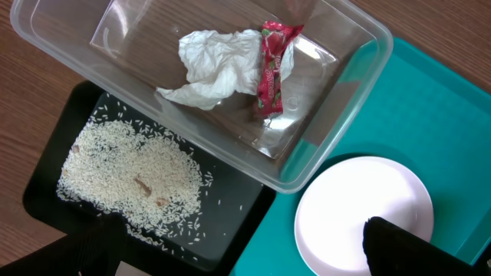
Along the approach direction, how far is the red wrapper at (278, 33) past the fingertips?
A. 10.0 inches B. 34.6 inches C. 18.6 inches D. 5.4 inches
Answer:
A. 10.0 inches
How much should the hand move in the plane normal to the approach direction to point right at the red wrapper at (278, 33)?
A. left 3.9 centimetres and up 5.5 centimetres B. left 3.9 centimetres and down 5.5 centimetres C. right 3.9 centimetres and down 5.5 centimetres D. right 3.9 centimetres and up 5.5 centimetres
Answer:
D. right 3.9 centimetres and up 5.5 centimetres
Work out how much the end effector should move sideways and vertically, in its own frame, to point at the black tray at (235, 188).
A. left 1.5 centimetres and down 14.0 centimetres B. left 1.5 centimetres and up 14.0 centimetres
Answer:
A. left 1.5 centimetres and down 14.0 centimetres
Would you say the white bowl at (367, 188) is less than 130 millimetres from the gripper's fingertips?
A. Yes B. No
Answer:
B. No
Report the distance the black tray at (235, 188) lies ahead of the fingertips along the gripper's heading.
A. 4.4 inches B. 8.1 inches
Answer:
B. 8.1 inches
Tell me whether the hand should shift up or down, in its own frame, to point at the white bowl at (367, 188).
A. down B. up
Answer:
A. down
